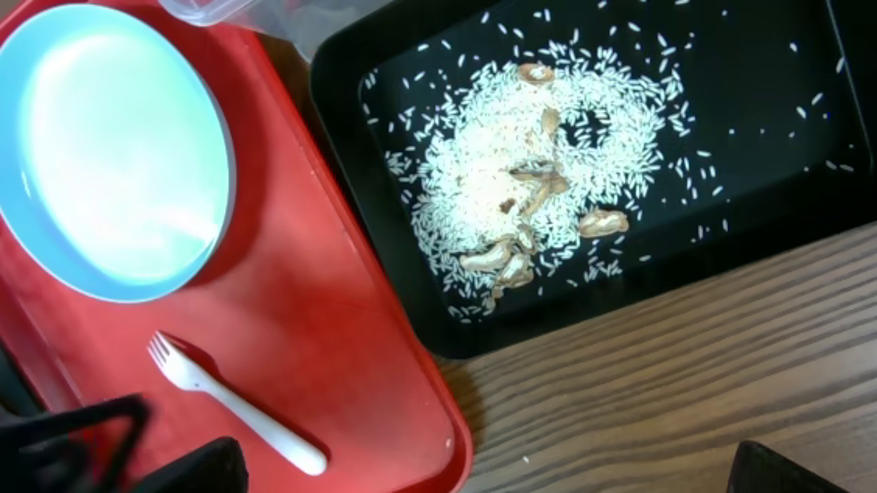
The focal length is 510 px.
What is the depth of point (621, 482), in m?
0.325
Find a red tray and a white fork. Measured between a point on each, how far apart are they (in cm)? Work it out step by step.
Red tray: at (290, 310), depth ≈ 34.1 cm
White fork: at (185, 374), depth ≈ 36.0 cm
Difference in the image plane ≈ 9.5 cm
Depth difference = 36.0 - 34.1 = 1.9 cm
Total distance = √(difference in the image plane² + depth difference²) = √(9.5² + 1.9²) = 9.7 cm
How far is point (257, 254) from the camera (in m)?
0.337
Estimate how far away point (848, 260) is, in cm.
27.4
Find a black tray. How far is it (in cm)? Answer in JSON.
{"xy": [787, 204], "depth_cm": 27.2}
